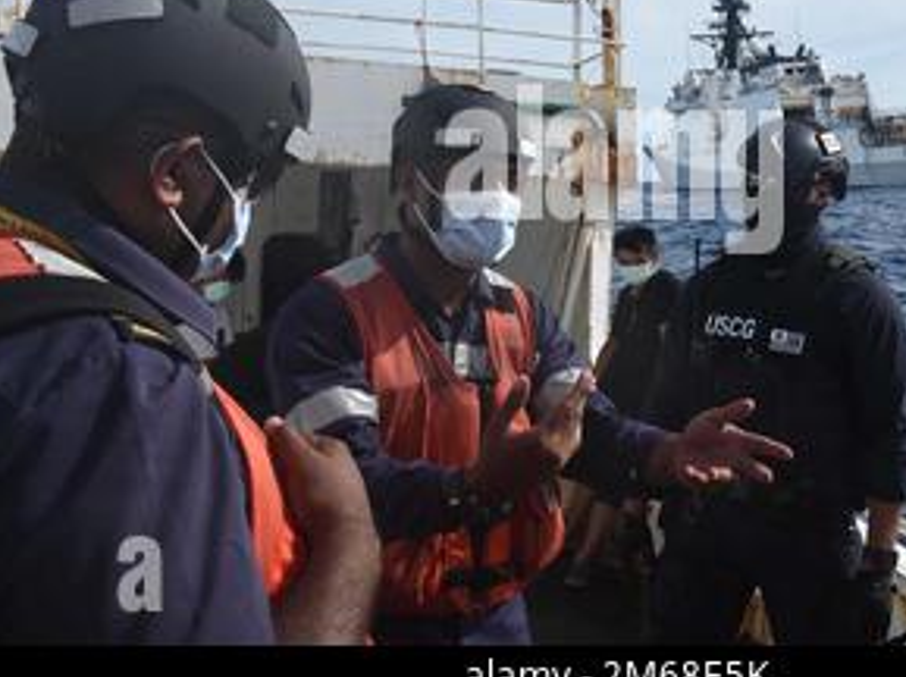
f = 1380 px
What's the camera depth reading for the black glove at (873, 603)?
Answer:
About 2.49 metres
